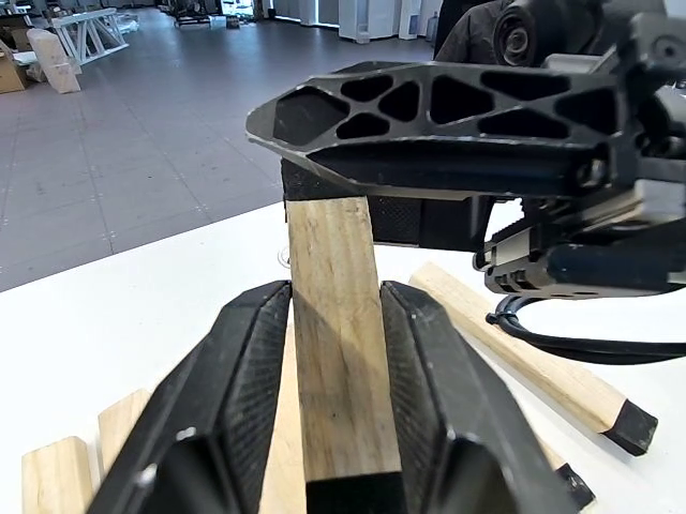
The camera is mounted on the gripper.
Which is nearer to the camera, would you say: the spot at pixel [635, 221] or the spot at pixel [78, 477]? spot at pixel [635, 221]
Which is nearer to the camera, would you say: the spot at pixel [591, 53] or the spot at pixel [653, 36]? spot at pixel [653, 36]
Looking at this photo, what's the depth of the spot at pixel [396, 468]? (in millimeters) 90
